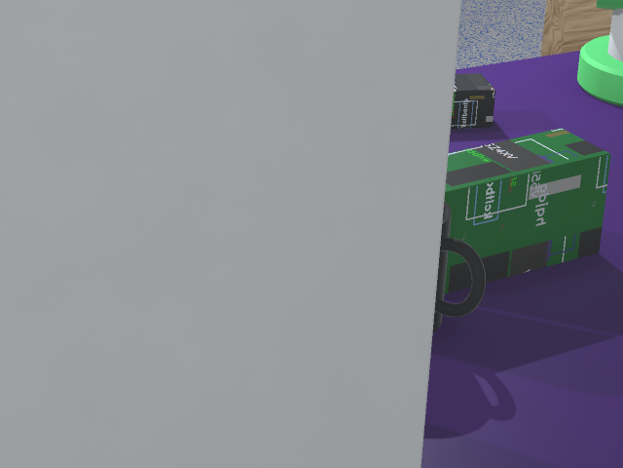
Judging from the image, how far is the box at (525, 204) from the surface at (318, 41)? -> Roughly 57.3 centimetres.
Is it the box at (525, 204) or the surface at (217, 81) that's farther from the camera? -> The box at (525, 204).
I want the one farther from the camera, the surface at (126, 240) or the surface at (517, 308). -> The surface at (517, 308).
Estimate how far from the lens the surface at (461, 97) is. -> Roughly 186.8 centimetres.
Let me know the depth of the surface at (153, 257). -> Roughly 104.4 centimetres.
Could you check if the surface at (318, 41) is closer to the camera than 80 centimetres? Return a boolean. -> False
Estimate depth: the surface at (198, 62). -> Roughly 101.0 centimetres.
